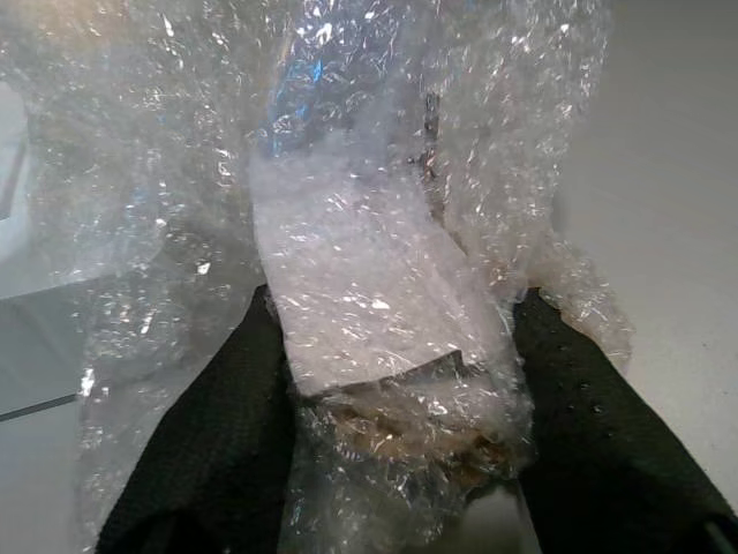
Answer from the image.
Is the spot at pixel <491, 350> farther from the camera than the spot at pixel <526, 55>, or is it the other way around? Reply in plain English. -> As for the spot at pixel <491, 350> and the spot at pixel <526, 55>, the farther away is the spot at pixel <526, 55>.
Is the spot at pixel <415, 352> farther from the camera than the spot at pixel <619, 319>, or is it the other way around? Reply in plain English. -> As for the spot at pixel <415, 352> and the spot at pixel <619, 319>, the farther away is the spot at pixel <619, 319>.
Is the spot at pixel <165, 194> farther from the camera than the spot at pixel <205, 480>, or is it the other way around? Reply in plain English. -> As for the spot at pixel <165, 194> and the spot at pixel <205, 480>, the farther away is the spot at pixel <165, 194>.
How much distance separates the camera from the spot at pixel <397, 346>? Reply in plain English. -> Along the camera's viewing axis, the spot at pixel <397, 346> is 7.2 centimetres out.
